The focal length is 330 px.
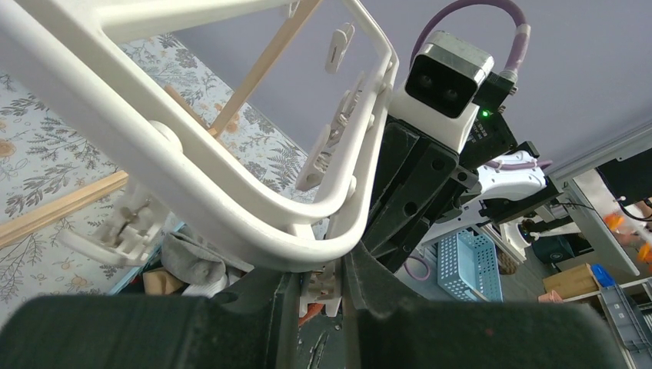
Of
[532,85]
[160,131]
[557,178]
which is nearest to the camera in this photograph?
[160,131]

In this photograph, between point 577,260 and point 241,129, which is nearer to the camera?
point 241,129

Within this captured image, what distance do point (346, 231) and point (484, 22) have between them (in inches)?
27.33

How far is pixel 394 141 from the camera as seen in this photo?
213 millimetres

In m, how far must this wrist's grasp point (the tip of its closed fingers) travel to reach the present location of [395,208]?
0.073

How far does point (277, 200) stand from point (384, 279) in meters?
0.038

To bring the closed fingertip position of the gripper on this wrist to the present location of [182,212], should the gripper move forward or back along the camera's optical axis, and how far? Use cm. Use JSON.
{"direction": "back", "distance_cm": 6.3}

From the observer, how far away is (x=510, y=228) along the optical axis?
142.4 cm

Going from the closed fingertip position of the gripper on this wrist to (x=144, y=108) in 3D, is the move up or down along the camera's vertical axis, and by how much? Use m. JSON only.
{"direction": "up", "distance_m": 0.039}

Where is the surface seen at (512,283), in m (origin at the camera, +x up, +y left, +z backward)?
(-0.953, -1.846, -3.276)

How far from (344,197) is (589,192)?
1.046 m

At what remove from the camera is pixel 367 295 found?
0.238ft

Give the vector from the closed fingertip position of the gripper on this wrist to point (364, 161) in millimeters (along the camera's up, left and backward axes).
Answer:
(31, -20, -10)

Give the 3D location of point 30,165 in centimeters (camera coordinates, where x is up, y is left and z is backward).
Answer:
(3.2, 42.1, -46.3)

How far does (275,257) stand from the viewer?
8.9 centimetres

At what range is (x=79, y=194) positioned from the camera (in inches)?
19.05

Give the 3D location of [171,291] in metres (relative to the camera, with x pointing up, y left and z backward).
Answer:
(-0.139, 0.209, -0.439)

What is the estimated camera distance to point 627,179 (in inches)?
31.70

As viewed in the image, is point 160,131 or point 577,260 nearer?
point 160,131

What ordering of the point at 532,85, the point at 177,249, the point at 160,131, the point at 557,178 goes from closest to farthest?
the point at 160,131
the point at 177,249
the point at 532,85
the point at 557,178

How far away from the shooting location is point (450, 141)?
22.5cm

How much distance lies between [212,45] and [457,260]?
886 mm

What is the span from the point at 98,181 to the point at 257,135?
36.5cm

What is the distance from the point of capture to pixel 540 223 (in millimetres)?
1386

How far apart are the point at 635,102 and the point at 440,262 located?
0.602 metres

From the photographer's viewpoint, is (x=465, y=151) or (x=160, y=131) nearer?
(x=160, y=131)

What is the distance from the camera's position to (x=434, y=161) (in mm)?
210
